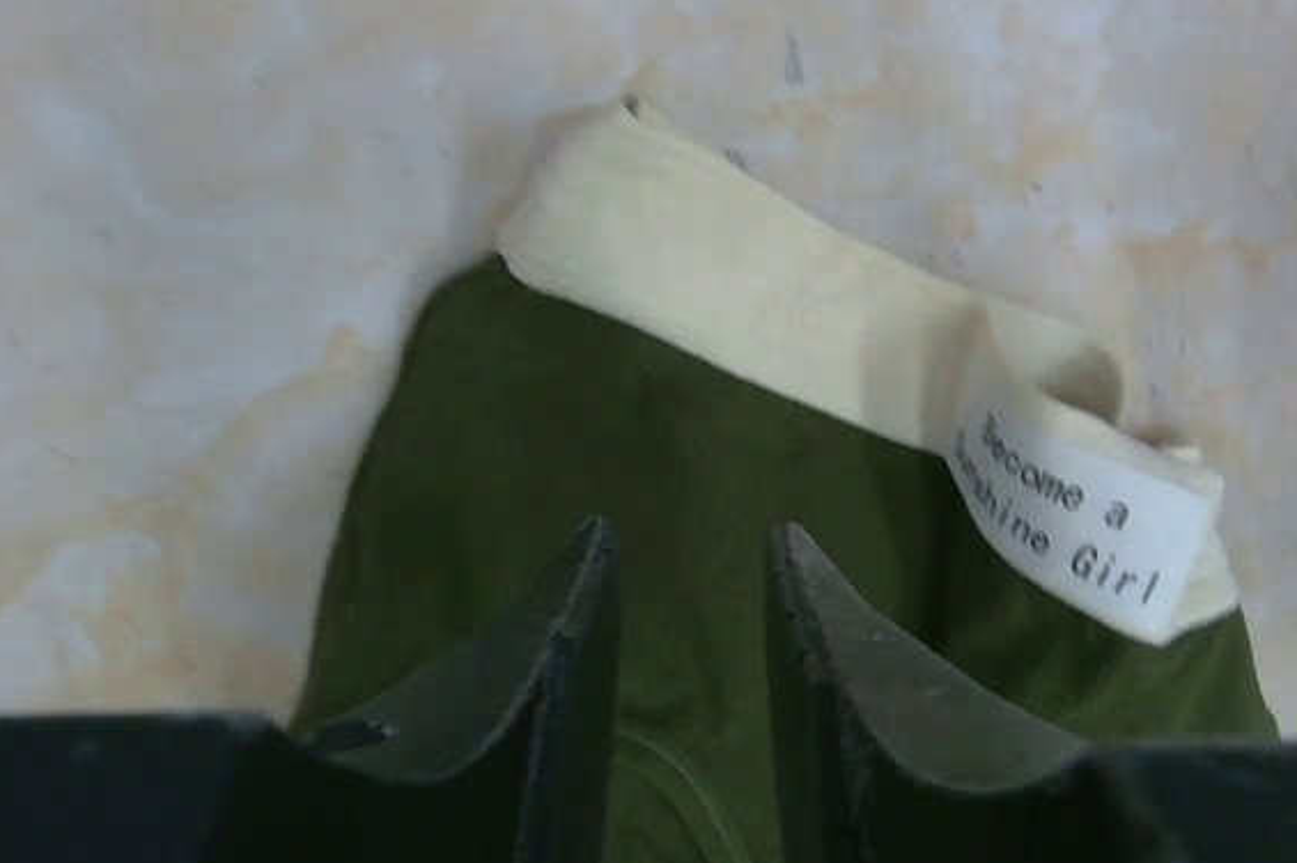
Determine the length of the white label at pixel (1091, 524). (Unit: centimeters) Approx. 5 centimeters.
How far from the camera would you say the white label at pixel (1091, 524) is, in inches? Approx. 7 inches.
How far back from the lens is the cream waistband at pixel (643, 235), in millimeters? Approx. 196 millimeters.
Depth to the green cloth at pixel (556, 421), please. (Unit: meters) Approx. 0.19 meters.
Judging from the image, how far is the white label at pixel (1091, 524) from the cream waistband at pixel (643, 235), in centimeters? Approx. 10 centimeters.
